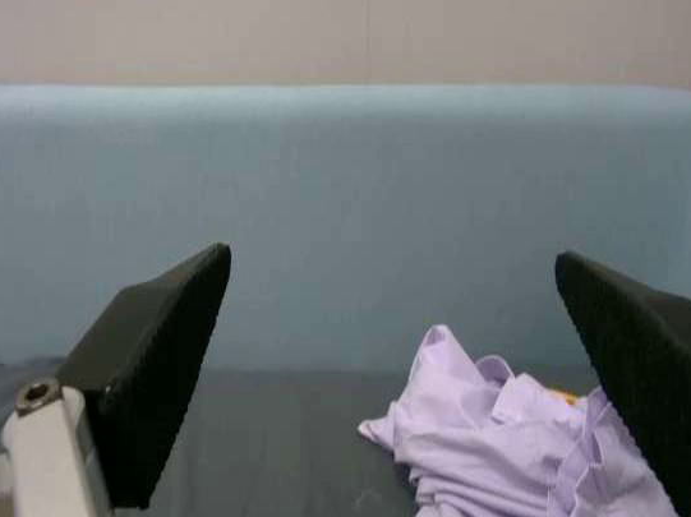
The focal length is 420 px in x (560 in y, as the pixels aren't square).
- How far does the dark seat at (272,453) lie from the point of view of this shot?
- 21.4 inches
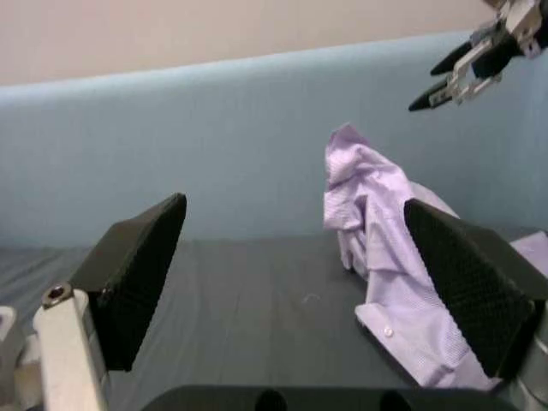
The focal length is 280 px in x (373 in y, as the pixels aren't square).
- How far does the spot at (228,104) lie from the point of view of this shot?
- 29.3 inches
